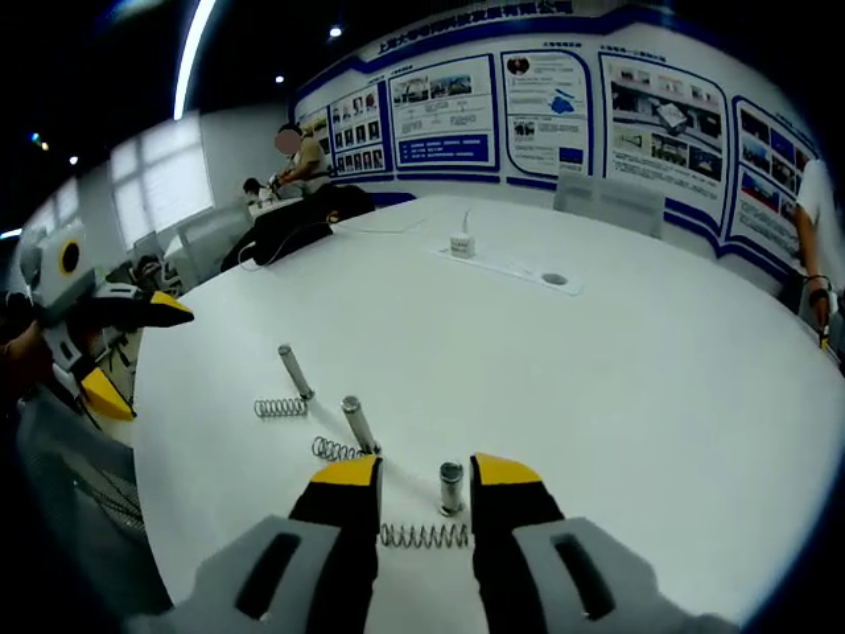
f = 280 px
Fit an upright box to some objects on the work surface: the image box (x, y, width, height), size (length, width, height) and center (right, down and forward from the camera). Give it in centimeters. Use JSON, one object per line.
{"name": "silver metal pin", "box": [440, 462, 23, 54], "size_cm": [1.2, 1.0, 5.7], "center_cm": [1.5, 9.8, 13.1]}
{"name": "silver metal pin", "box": [342, 395, 38, 59], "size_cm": [1.1, 0.9, 5.7], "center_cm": [-4.0, 7.7, 17.2]}

